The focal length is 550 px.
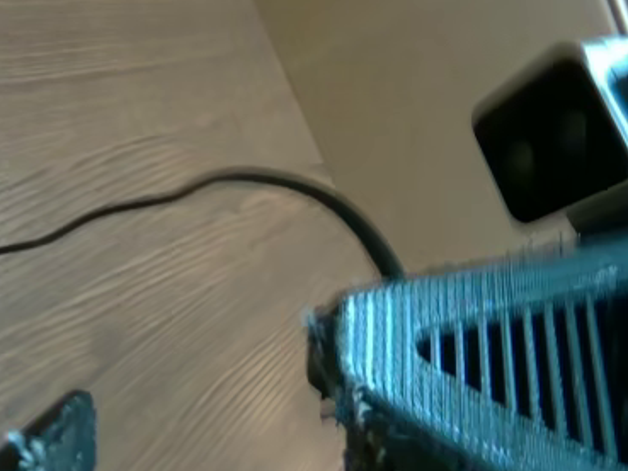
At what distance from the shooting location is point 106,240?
0.54 m

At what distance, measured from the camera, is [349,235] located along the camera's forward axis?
94.3 cm

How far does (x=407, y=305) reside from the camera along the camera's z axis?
0.10 metres

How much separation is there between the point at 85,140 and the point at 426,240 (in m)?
0.55

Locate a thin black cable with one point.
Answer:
(227,179)

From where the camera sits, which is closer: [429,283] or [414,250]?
[429,283]

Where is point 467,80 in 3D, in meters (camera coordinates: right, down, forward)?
(0.207, -0.213, 0.795)

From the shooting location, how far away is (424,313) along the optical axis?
10.5cm

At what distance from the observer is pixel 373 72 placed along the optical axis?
0.85 metres

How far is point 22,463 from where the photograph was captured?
0.204ft

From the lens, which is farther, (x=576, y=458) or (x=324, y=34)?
(x=324, y=34)

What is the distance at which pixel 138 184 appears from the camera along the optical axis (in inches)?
23.48

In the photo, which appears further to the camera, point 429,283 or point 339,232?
point 339,232

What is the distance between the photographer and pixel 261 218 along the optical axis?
0.76 metres

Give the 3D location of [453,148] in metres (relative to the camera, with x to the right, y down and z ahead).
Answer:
(0.197, -0.126, 0.835)

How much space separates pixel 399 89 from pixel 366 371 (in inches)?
31.09

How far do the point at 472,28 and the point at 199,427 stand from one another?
61.3 centimetres

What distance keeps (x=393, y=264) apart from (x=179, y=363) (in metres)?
0.46
